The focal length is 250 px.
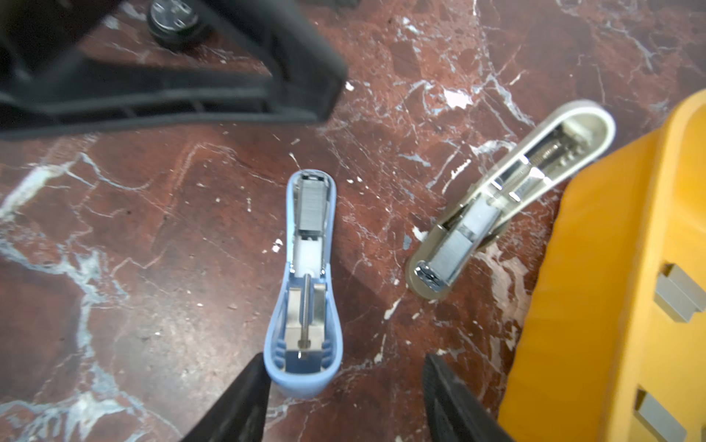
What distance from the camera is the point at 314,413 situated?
5.07 inches

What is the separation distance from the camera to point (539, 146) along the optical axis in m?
0.11

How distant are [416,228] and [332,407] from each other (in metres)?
0.10

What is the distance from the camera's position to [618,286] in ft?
0.33

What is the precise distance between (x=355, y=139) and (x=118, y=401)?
0.18 meters

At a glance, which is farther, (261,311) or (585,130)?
(261,311)

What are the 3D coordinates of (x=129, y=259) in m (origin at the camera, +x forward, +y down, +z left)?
(0.137, 0.019, 0.118)

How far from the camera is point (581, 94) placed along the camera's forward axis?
191mm

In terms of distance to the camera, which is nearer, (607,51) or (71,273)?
(71,273)

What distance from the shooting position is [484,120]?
17.8cm

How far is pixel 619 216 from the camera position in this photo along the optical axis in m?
0.12

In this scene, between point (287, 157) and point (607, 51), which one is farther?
point (607, 51)

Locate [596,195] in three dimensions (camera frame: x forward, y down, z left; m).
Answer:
(0.137, -0.014, -0.140)

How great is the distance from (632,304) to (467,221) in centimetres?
6.6

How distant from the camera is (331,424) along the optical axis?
0.421 ft

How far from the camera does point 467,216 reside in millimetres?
137

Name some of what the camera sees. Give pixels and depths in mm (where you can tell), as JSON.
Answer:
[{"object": "beige stapler", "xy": [496, 214], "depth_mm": 136}, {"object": "staples", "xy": [676, 295]}, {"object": "yellow tray", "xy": [596, 268], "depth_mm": 114}, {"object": "blue stapler", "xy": [305, 275], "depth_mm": 122}]

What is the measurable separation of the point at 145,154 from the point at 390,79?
16.6 centimetres
